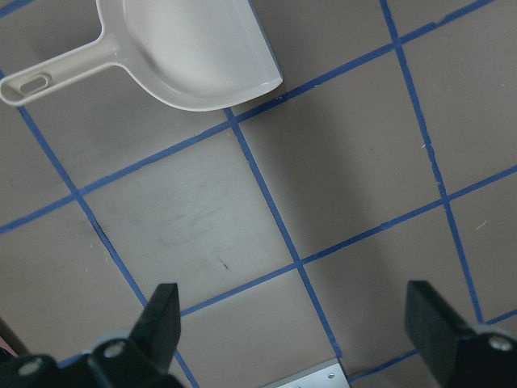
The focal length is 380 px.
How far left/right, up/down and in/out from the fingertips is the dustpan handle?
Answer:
Left: 26.0 cm, then up: 10.9 cm, then forward: 27.6 cm
